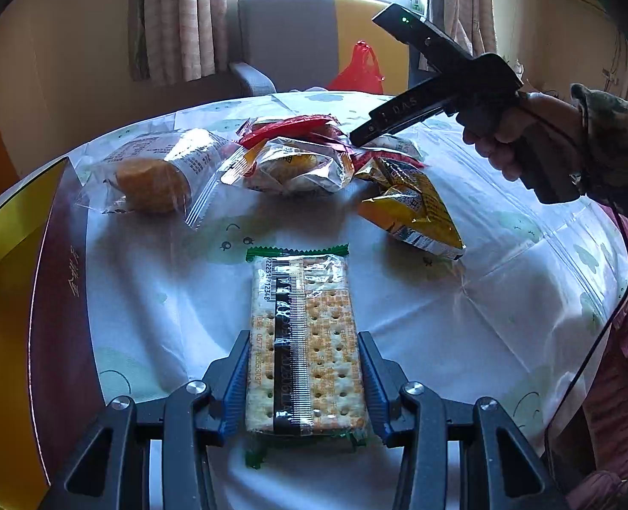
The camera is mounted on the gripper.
How far off is pixel (296,170) from whoever took this picture? (in centimeters) A rough figure will do. Answer in a sentence.
I'd say 18 centimetres.
By what amount is pixel (151,121) deeper than the worktop located at (502,311)? (in centimeters) A rough figure will do. Tell me briefly.
About 18 centimetres.
Given pixel (229,320) and pixel (174,83), return the one closer to the camera. Answer in a sentence.
Pixel (229,320) is nearer the lens.
More than 8 centimetres between the camera and pixel (185,313)? Answer yes or no.
yes
